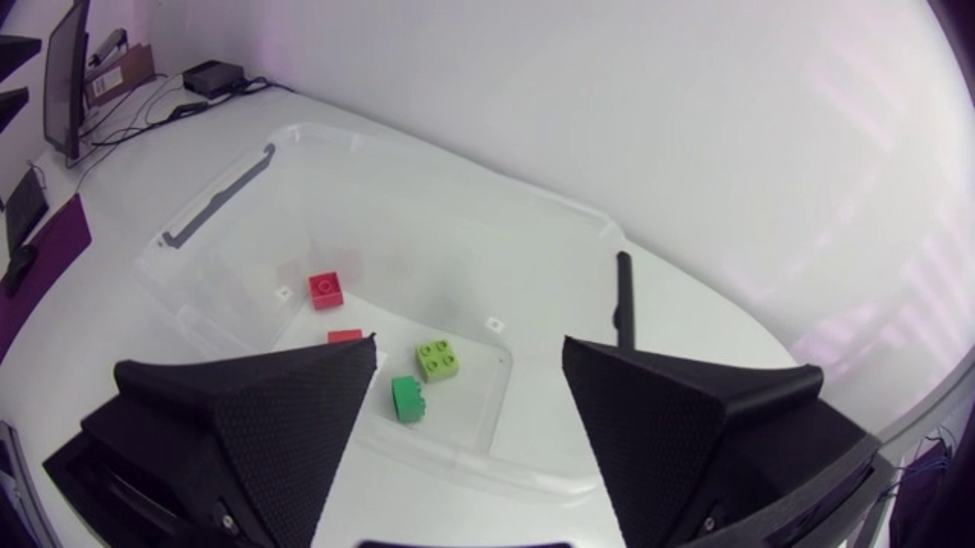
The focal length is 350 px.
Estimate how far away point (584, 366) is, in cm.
9.5
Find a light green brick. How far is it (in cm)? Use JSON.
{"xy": [442, 358], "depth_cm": 30.9}
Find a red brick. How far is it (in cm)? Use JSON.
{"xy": [325, 286], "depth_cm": 33.9}
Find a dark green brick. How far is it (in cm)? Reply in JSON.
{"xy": [407, 399], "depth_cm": 25.9}
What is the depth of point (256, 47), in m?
0.670
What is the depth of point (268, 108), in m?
0.621
